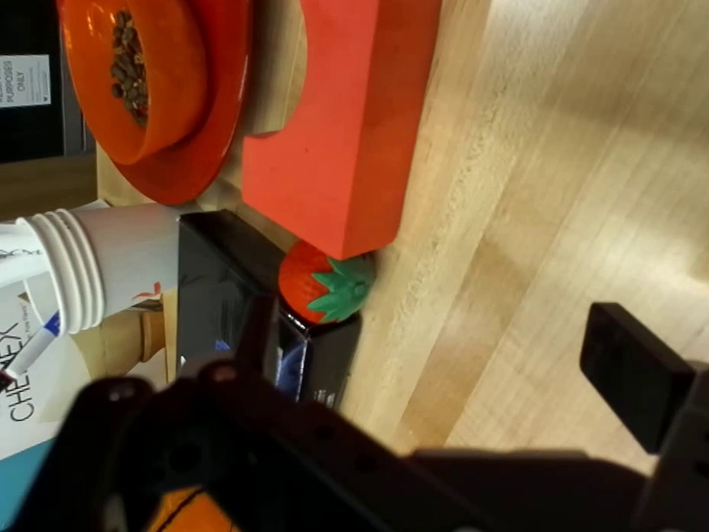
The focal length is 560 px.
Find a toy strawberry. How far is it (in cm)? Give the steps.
Pixel: (324, 284)
Edges: (279, 276), (367, 293)
Apparent span = √((367 − 279)² + (293 − 276)²) = 90 px
True span ≈ 4.5 cm
Distance from the camera = focal length × true span ÷ apparent span = 560 × 4.5 ÷ 90 = 28.0 cm
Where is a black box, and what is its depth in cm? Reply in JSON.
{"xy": [229, 257], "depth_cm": 33.3}
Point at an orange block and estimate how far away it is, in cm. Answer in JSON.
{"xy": [324, 169], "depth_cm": 24.3}
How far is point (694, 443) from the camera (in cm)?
8.9
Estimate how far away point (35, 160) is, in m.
2.637
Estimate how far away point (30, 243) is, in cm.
35.8
